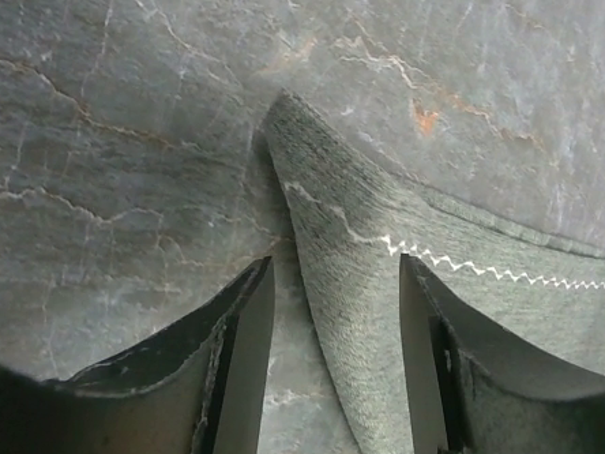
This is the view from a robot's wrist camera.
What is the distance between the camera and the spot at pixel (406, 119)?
About 21.2 cm.
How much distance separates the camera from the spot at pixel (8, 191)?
It's 12.4 cm away.
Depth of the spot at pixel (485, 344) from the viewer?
8.5 cm, roughly.
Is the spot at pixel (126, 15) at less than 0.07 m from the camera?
No
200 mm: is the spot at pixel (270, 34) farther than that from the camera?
No
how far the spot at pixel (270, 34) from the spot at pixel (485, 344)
About 11.5 cm, straight-line.
